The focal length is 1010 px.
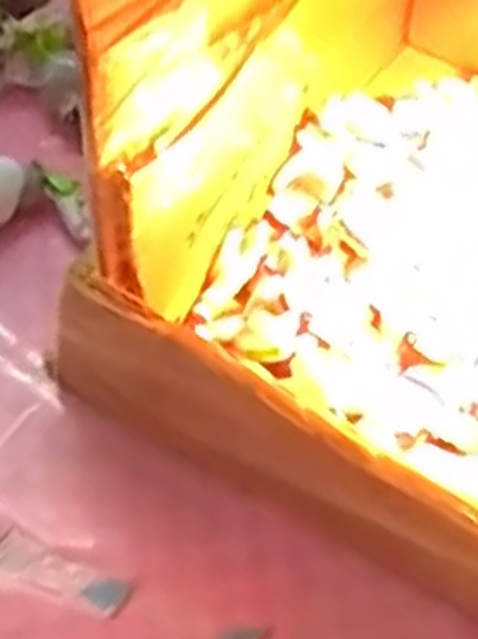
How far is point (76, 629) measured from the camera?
0.39 metres

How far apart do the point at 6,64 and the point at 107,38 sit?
0.30 metres

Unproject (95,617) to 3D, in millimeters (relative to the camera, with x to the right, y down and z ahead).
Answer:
(-58, 119, 395)

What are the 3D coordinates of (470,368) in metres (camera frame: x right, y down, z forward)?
(0.106, 0.023, 0.466)

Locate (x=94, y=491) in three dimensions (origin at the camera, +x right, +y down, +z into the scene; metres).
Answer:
(-0.064, 0.076, 0.442)

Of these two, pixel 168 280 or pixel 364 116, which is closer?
pixel 168 280

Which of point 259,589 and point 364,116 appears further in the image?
point 364,116

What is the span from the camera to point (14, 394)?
47.1cm

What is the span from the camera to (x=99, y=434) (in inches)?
18.31

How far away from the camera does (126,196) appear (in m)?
0.39

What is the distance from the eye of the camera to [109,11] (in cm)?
34.3

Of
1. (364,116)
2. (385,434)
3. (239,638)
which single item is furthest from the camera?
(364,116)

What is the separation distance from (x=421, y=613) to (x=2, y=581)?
0.566ft

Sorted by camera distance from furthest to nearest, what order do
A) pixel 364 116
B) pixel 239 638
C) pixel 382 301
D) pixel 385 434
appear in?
pixel 364 116 > pixel 382 301 > pixel 385 434 > pixel 239 638

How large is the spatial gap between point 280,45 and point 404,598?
25.3 centimetres

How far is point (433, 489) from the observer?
1.194 ft

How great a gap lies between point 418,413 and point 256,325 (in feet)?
0.27

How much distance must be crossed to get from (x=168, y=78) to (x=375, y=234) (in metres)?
0.17

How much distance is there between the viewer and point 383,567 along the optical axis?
41.7 centimetres

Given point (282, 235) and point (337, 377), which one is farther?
point (282, 235)

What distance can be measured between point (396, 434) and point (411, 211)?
0.15m

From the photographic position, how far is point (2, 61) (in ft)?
2.05

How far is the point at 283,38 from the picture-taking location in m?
0.48
